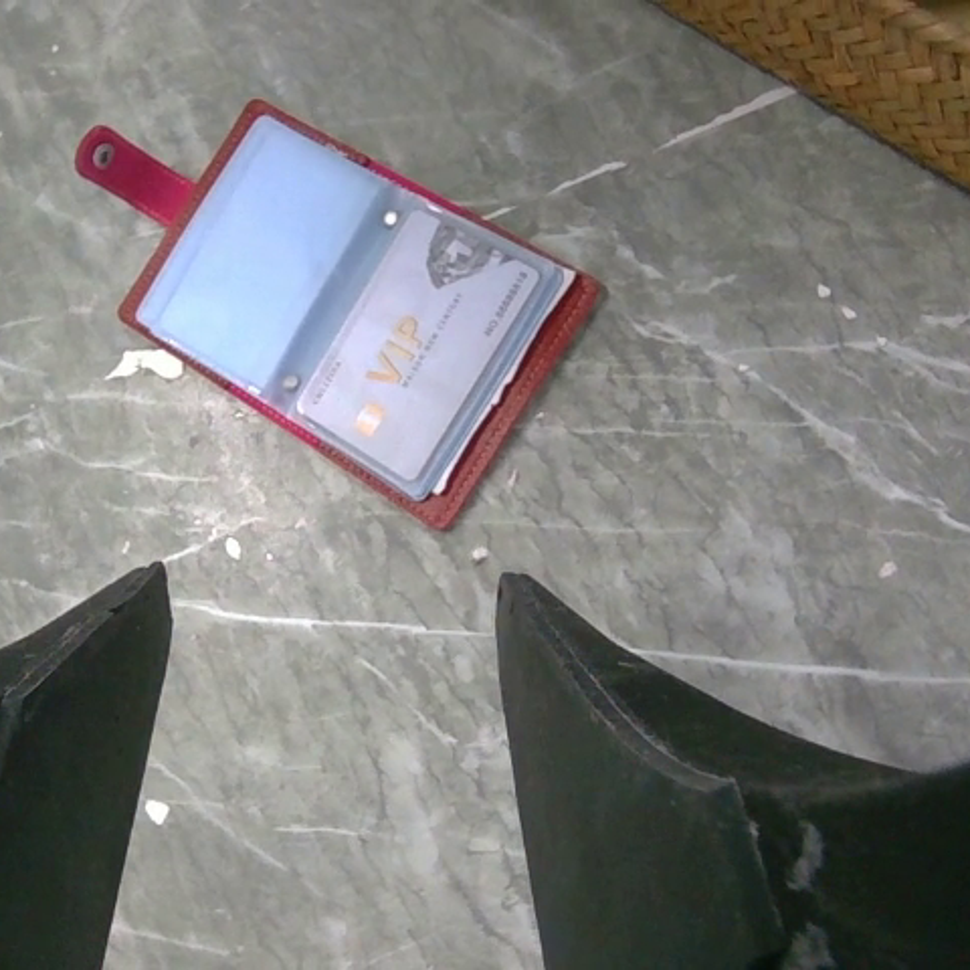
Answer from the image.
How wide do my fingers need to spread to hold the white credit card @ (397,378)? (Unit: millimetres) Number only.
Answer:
53
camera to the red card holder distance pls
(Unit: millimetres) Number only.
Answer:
345
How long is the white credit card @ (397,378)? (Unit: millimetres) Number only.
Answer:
89
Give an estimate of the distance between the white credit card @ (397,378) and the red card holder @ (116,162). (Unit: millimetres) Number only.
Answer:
144
